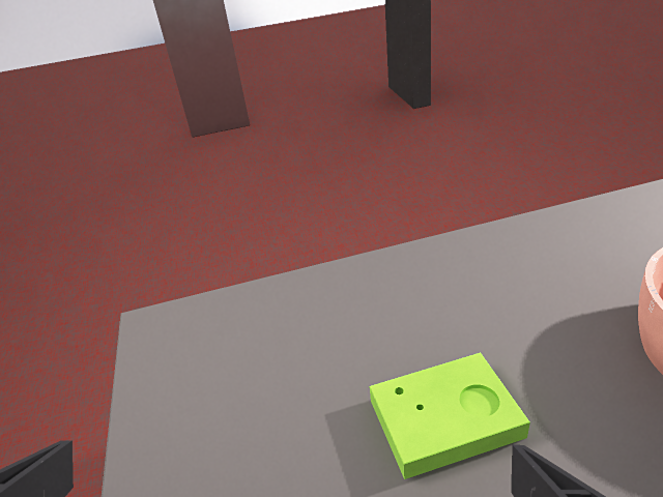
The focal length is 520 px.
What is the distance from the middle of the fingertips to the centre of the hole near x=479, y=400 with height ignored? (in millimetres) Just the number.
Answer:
179
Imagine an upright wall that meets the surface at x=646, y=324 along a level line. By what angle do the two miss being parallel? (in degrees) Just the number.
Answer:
8
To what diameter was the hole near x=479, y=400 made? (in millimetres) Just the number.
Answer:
26
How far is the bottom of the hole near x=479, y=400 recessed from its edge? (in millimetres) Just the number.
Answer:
4
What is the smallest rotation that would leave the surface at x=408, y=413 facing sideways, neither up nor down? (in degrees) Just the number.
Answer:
90
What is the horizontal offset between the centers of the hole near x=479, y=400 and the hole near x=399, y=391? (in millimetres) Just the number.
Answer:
54
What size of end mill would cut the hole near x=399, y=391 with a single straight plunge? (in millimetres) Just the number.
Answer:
6
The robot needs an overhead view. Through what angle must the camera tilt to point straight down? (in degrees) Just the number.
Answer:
54
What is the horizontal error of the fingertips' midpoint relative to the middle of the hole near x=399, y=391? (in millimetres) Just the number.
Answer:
171
